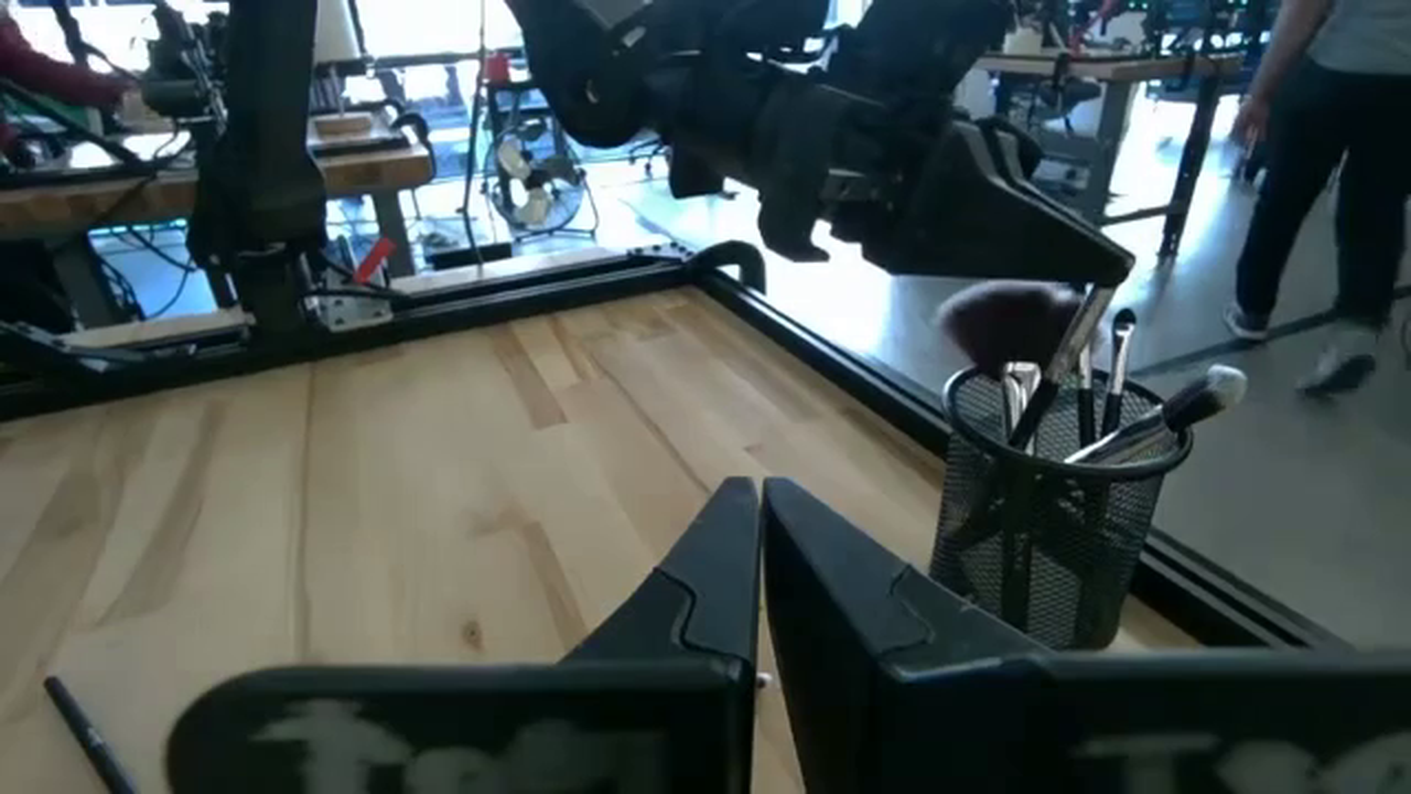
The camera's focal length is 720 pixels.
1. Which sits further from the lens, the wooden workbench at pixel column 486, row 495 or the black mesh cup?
The wooden workbench.
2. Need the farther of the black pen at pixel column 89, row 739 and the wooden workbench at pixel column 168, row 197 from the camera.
The wooden workbench.
